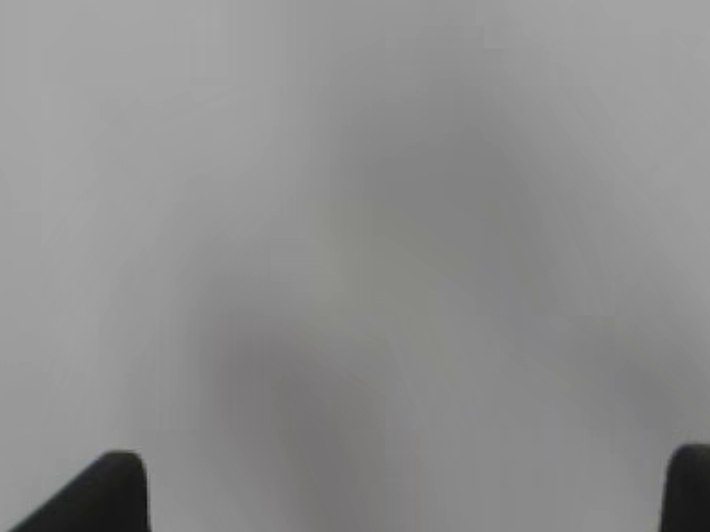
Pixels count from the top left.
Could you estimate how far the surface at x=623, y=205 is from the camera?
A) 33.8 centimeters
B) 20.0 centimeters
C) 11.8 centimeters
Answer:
B)
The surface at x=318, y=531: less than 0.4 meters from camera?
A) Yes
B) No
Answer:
A)
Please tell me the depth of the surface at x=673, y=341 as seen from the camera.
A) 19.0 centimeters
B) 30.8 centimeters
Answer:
A)
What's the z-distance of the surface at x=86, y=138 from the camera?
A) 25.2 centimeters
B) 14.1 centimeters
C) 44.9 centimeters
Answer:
A)
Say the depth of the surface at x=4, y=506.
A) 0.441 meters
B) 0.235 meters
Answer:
B)
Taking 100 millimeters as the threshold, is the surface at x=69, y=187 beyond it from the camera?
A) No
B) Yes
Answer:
B)
